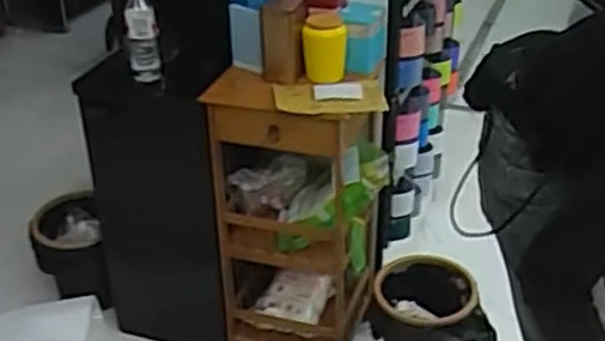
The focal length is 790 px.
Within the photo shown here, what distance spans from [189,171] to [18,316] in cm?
62.4

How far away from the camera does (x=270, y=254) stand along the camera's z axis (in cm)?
189.4

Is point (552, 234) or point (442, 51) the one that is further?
point (442, 51)

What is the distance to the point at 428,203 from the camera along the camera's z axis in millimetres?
2574

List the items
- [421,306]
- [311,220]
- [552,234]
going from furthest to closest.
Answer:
[421,306], [311,220], [552,234]

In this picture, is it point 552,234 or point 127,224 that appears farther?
point 127,224

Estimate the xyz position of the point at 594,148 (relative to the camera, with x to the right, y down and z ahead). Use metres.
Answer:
(0.410, -0.031, 1.095)

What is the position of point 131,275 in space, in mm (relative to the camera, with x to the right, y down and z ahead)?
(-459, 282, 2180)

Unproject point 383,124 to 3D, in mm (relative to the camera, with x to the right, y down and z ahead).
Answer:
(190, -108, 1851)

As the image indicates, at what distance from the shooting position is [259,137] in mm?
1724

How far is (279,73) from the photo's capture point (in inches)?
70.48

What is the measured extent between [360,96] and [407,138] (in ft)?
1.311

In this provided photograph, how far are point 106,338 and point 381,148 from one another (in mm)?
878

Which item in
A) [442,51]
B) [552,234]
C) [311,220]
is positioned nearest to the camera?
[552,234]

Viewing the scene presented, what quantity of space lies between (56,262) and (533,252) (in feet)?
4.765

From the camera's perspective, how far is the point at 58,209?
227.5 cm

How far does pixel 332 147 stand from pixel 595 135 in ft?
2.243

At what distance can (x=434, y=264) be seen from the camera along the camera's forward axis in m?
2.011

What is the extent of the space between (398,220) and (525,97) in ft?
3.149

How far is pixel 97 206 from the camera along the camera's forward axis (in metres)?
2.239

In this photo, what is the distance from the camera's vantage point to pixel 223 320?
208.9cm

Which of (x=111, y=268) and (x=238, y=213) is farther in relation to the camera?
(x=111, y=268)

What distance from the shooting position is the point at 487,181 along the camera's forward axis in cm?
126.1
